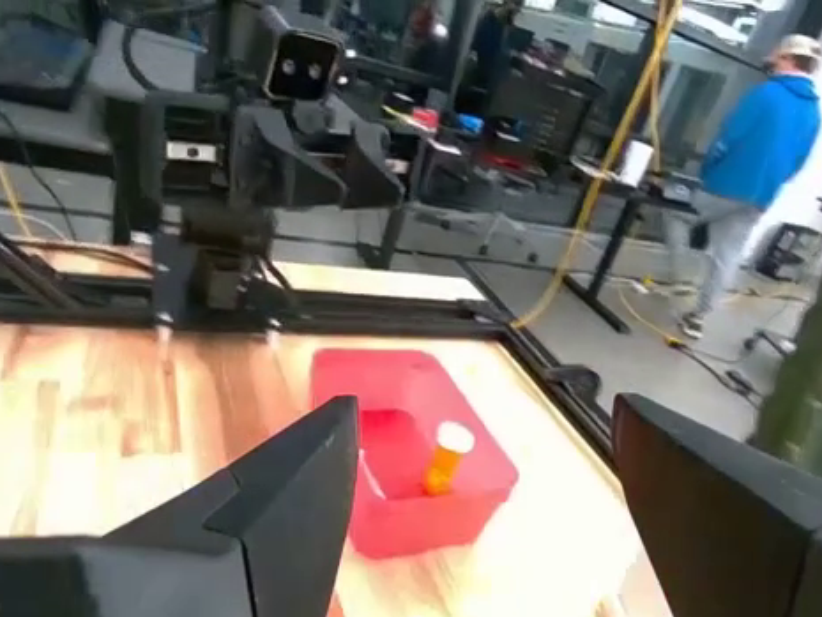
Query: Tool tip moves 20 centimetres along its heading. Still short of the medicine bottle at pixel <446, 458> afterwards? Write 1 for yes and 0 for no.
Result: 1
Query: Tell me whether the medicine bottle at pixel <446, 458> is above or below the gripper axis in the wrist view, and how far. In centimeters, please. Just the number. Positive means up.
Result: -21.0
